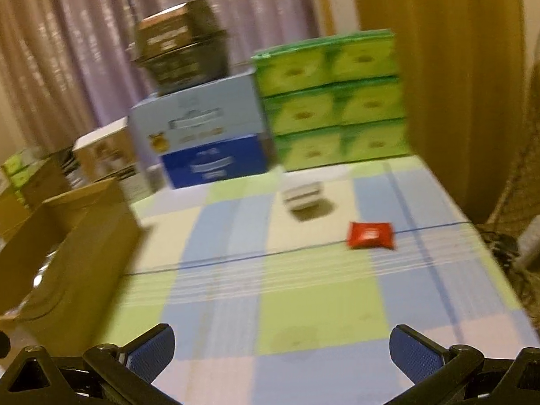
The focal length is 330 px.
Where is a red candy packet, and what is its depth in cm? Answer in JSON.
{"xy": [362, 234], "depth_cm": 45.0}
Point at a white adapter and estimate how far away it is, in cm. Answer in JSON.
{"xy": [538, 234], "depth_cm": 62.3}
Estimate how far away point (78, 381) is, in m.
0.073
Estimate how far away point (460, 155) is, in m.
0.860
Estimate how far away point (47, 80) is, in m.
1.350
